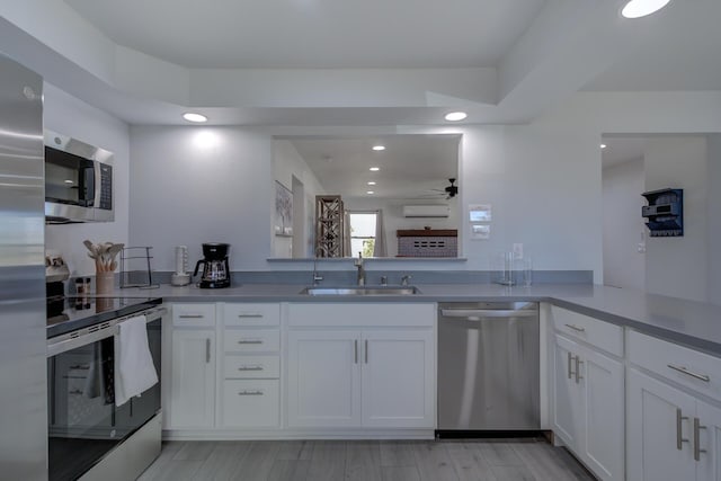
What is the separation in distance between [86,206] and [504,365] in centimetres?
241

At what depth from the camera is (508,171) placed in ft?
8.80

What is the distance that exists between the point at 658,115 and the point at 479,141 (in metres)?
1.32

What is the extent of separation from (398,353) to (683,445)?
1237mm

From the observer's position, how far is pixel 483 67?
2266 mm

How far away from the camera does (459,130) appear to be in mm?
2680

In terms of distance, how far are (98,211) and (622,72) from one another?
3.26 m

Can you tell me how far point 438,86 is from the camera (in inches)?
90.0

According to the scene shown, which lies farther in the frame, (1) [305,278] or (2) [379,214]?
(2) [379,214]

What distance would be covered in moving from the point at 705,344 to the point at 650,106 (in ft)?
7.45

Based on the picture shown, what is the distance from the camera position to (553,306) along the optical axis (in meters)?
2.02

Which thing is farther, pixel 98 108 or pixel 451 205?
pixel 451 205

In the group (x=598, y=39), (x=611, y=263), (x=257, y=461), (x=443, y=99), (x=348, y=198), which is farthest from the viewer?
(x=348, y=198)

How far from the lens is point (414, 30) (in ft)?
6.21

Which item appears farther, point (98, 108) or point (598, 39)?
point (98, 108)

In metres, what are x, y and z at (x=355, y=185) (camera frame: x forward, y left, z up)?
(6.92, 0.10, 1.08)

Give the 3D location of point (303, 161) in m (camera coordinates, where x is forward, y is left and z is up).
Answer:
(4.83, 0.78, 1.08)

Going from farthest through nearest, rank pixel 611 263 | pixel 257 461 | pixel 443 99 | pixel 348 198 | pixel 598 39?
pixel 348 198, pixel 611 263, pixel 443 99, pixel 257 461, pixel 598 39

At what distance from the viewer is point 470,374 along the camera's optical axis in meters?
2.06

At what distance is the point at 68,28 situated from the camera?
1715 millimetres

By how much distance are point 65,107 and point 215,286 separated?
1.38m

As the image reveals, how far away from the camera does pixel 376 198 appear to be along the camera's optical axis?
855 cm

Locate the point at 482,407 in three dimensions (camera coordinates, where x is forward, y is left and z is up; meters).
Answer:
(2.07, -0.72, -0.98)
